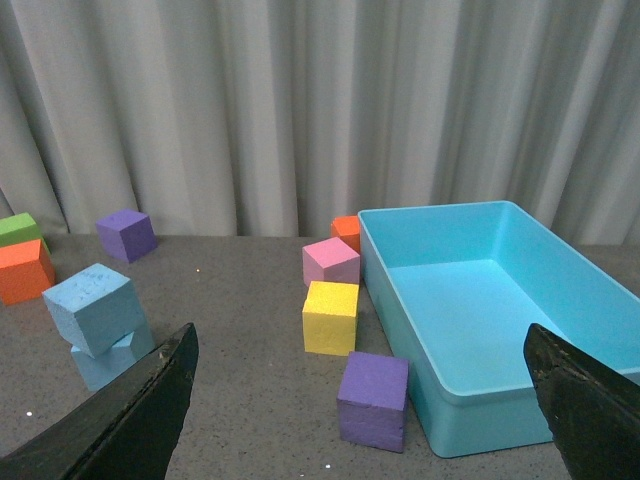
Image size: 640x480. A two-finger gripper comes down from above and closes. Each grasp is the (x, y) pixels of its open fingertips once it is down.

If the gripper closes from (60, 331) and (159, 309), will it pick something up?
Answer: No

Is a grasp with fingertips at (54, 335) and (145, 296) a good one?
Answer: Yes

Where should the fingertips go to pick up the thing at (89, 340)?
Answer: [[46, 329], [142, 294]]

